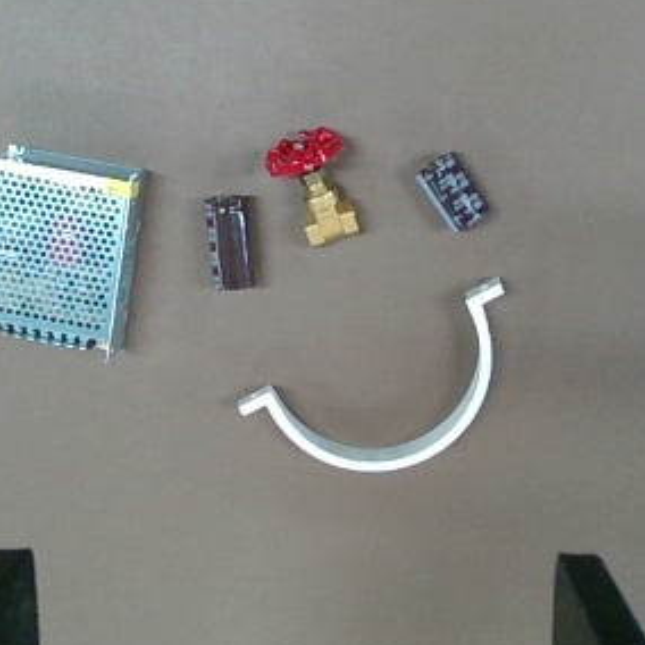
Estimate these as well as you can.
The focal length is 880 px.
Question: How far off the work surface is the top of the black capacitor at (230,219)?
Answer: 23 mm

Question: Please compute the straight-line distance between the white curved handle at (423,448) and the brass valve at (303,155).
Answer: 219 mm

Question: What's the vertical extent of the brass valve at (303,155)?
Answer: 37 mm

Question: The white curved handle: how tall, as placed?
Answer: 22 mm

